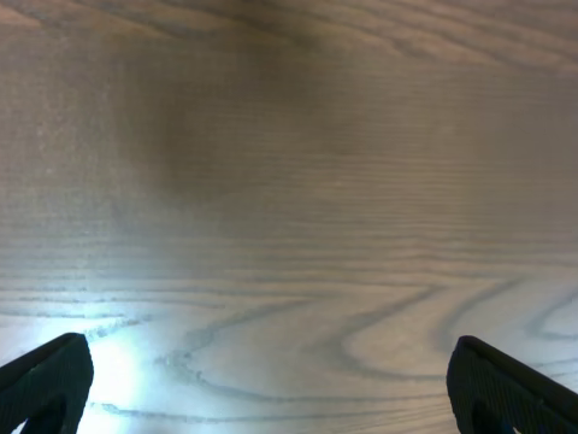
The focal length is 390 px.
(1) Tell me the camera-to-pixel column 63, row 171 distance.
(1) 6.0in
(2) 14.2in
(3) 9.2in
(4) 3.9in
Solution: 3
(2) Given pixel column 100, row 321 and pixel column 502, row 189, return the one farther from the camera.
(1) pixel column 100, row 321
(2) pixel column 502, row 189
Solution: 2
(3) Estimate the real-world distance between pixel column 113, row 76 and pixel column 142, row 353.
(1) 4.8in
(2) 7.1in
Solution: 2
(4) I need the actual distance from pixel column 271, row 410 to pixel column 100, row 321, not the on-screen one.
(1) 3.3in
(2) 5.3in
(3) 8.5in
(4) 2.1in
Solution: 2
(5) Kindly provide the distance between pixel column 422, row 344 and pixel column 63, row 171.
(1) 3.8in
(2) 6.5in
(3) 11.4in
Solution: 3
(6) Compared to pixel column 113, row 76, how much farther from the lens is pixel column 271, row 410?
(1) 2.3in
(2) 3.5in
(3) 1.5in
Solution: 3
